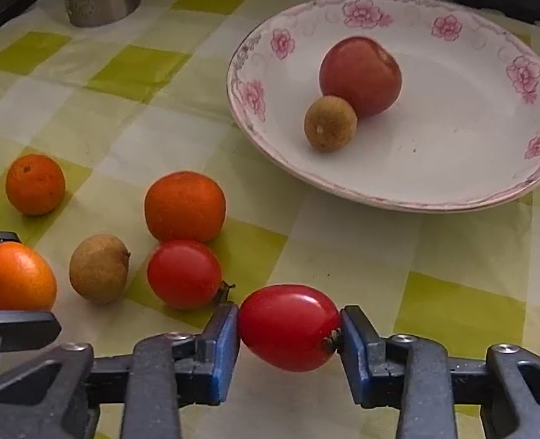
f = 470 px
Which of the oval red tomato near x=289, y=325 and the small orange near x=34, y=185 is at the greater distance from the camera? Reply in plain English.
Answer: The small orange is further away.
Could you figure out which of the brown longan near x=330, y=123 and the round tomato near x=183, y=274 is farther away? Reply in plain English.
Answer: The brown longan is more distant.
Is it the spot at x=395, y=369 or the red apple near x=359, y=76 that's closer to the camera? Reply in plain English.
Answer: Pretty sure it's the spot at x=395, y=369.
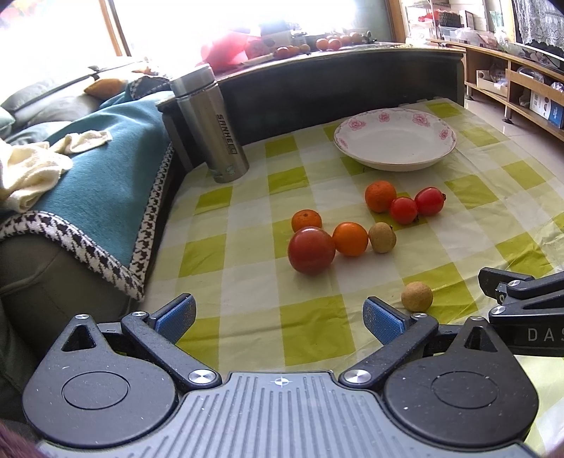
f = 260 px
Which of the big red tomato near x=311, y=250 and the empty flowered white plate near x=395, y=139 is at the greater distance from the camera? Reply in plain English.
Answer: The empty flowered white plate is further away.
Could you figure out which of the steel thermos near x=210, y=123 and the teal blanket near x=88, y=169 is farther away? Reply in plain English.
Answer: The steel thermos is more distant.
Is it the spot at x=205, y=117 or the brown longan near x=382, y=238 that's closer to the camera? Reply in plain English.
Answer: Pretty sure it's the brown longan near x=382, y=238.
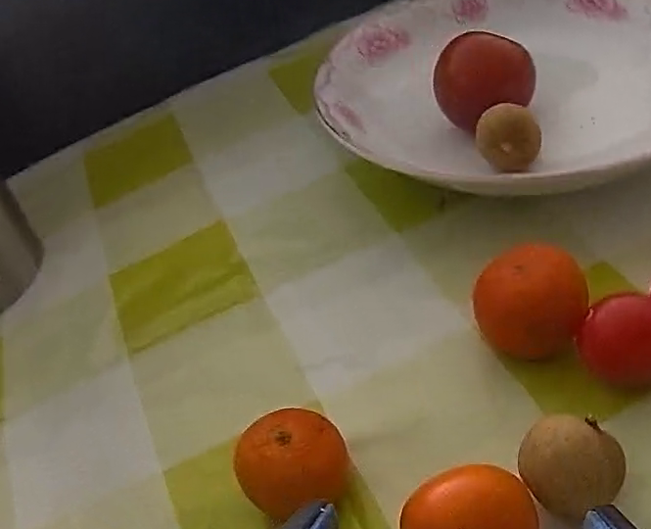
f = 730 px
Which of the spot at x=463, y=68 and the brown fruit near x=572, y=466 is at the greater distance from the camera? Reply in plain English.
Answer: The spot at x=463, y=68 is further away.
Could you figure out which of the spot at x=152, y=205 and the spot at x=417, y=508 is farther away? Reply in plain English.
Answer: The spot at x=152, y=205 is more distant.
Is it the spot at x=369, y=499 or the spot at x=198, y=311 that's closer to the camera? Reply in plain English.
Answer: Pretty sure it's the spot at x=369, y=499.
